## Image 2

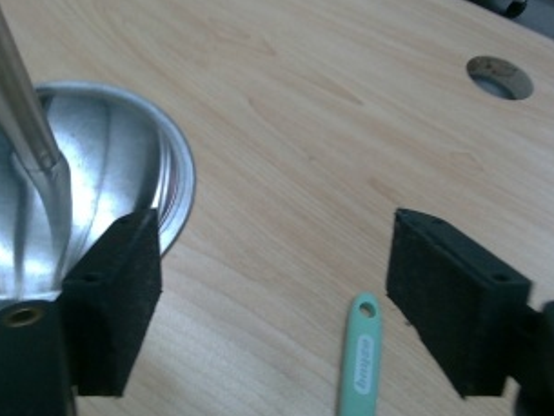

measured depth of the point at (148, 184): 20 cm
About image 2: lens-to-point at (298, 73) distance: 27 cm
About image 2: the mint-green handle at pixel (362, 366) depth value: 17 cm
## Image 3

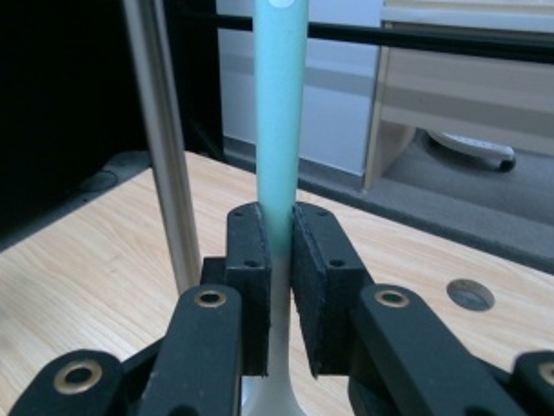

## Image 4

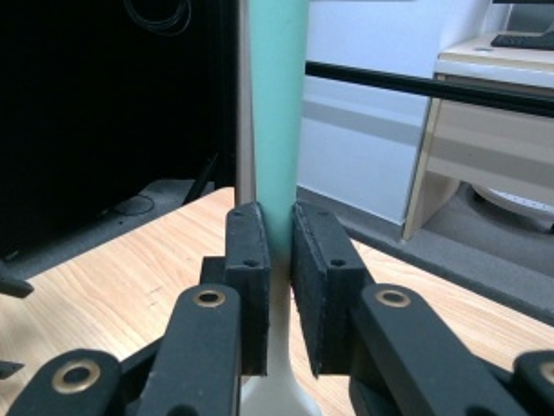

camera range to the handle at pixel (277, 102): 9 cm
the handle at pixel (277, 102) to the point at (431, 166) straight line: 156 cm
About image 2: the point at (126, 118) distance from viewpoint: 22 cm
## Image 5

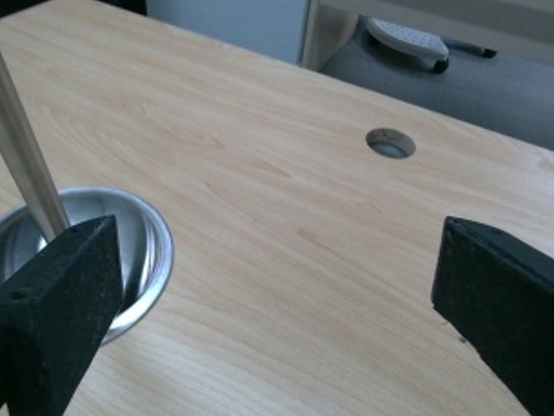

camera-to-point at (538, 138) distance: 155 cm
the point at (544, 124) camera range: 162 cm
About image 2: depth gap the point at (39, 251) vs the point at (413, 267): 8 cm
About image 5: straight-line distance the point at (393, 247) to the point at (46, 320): 28 cm
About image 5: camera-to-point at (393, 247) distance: 31 cm
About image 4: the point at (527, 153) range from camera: 131 cm
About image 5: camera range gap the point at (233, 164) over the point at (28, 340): 31 cm
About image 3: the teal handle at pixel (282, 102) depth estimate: 9 cm
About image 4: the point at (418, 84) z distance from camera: 117 cm
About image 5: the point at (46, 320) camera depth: 6 cm
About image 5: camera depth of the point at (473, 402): 24 cm
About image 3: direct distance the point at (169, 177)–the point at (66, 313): 34 cm
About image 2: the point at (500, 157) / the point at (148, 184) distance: 22 cm
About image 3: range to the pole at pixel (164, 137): 19 cm
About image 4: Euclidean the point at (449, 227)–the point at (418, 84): 87 cm
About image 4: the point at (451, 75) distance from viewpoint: 133 cm
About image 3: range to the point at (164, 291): 48 cm
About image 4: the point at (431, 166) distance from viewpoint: 153 cm
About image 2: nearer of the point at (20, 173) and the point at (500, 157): the point at (20, 173)
